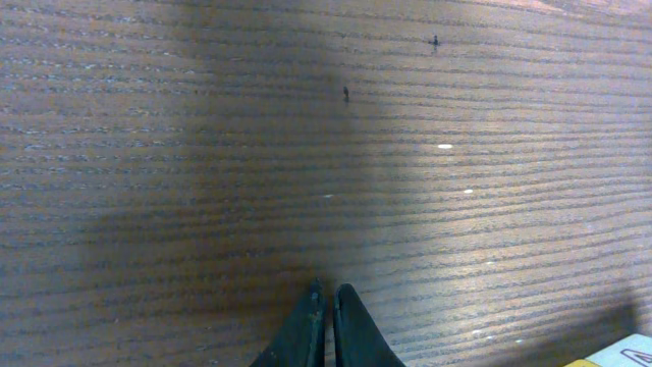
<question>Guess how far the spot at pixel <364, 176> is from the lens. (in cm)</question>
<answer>around 10.3 centimetres</answer>
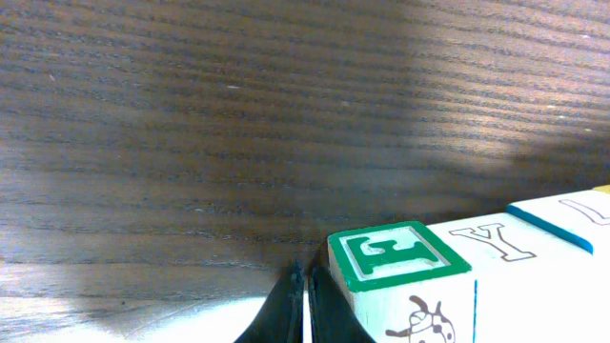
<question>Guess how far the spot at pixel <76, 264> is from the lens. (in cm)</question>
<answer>around 8.1 centimetres</answer>
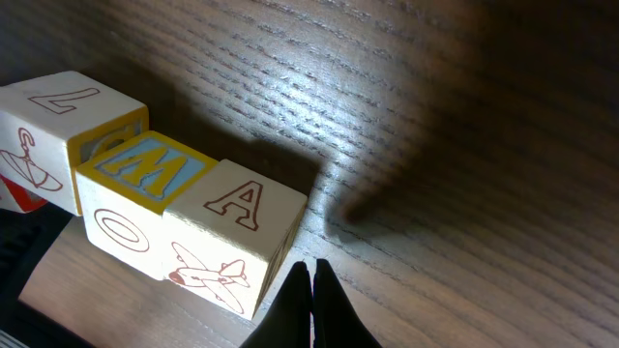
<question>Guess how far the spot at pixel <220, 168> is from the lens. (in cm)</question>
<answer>around 9.6 centimetres</answer>
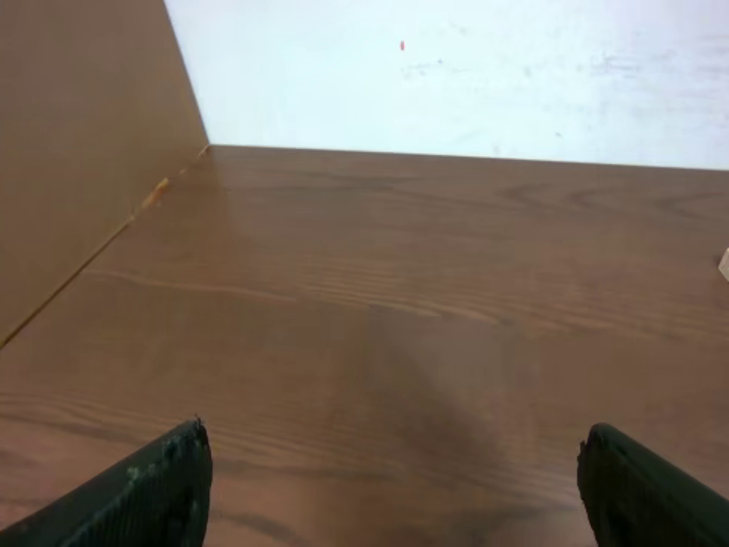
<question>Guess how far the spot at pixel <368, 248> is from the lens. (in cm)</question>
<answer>around 61.2 centimetres</answer>
